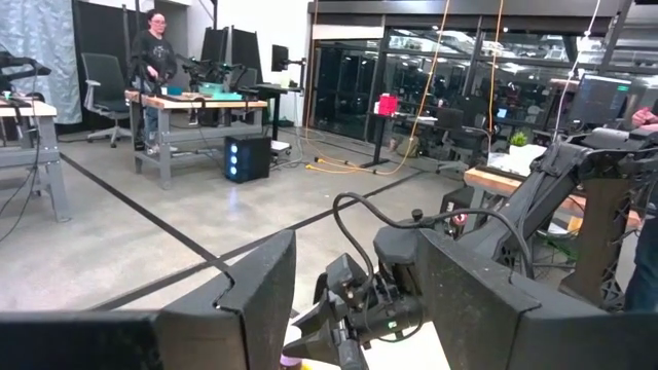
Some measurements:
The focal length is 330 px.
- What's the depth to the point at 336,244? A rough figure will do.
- 9 ft.
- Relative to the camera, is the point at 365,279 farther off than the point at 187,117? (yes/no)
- No.
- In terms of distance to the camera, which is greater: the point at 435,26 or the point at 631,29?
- The point at 435,26.
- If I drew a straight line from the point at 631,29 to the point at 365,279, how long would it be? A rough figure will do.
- 16 ft.
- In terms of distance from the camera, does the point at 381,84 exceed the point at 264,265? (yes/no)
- Yes.
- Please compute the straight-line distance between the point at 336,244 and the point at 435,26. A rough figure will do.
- 13 ft.
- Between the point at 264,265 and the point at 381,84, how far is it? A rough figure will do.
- 18 ft.
